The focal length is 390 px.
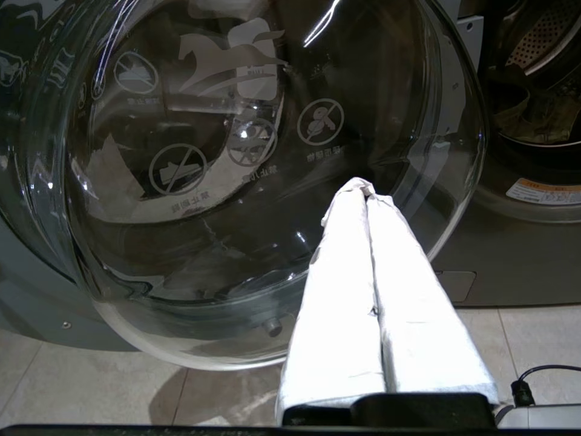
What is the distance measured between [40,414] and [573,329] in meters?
1.114

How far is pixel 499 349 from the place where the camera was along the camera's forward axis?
79.1 centimetres

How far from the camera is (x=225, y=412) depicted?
2.514ft

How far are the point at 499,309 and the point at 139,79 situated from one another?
33.83 inches

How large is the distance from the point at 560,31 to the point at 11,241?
1179 mm

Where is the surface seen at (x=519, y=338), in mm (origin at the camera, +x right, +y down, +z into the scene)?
(494, 260, 801)

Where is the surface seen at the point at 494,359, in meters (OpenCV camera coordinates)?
(0.422, 0.294, 0.775)

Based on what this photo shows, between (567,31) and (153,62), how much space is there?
1.063 meters

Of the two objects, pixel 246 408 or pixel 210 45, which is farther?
pixel 246 408

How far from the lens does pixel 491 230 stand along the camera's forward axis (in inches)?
26.64

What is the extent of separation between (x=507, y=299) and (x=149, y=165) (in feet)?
2.598

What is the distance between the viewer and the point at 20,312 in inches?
14.00

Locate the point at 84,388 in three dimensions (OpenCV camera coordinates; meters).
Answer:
(-0.415, 0.346, 0.833)

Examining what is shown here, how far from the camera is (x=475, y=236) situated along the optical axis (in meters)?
0.692

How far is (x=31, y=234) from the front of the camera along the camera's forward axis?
315 mm

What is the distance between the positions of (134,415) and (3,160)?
2.200 ft

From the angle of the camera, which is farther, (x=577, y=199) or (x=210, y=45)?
(x=577, y=199)

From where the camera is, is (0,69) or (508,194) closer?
(0,69)

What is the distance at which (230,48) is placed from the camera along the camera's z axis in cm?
32.7

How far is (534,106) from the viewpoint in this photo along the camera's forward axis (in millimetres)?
728

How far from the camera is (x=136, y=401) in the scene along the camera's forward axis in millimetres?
802
